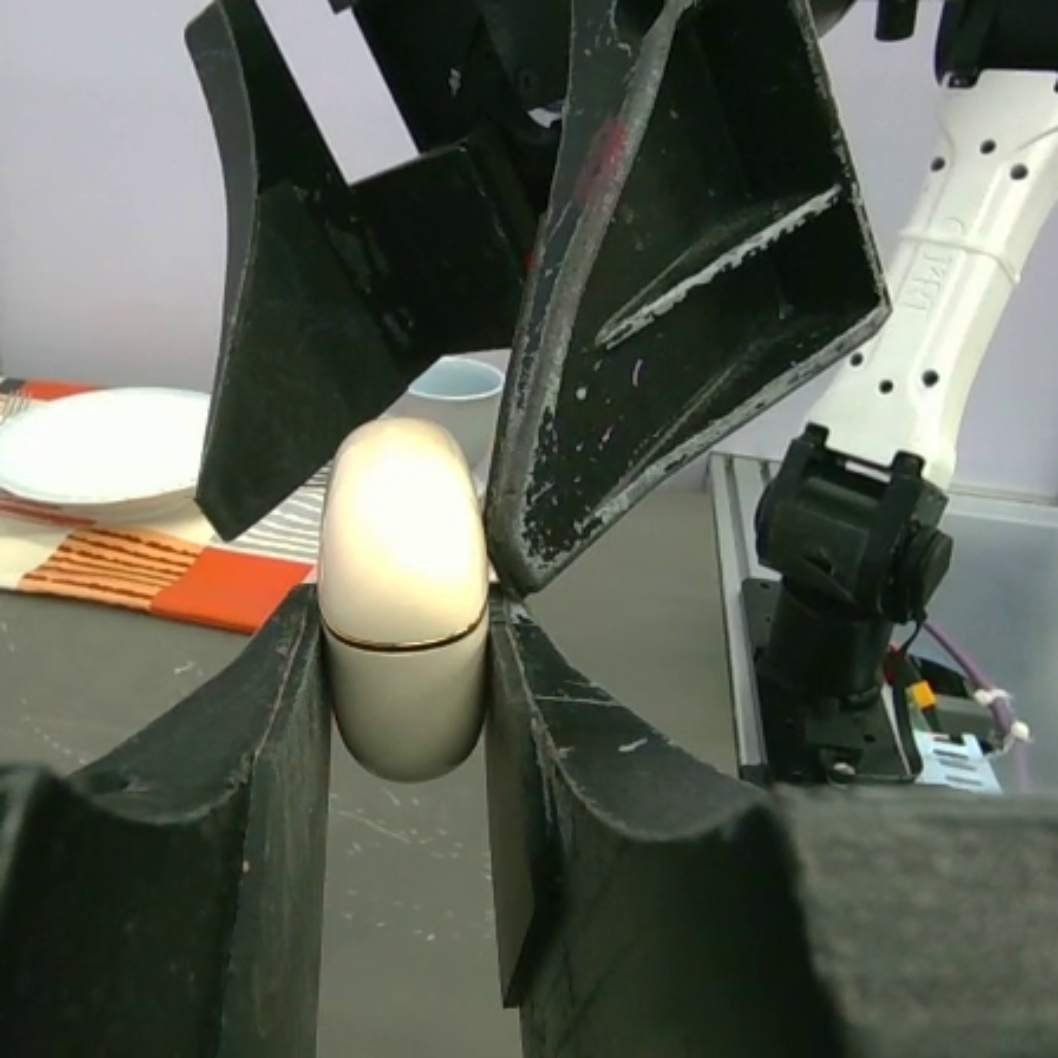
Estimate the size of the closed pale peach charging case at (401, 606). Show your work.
True size ≈ 5.1 cm
Opposite edges: (401, 419), (401, 780)
Size in the image = 780 − 419 = 361 px
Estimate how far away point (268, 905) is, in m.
0.078
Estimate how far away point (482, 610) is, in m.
0.124
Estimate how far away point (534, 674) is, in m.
0.105
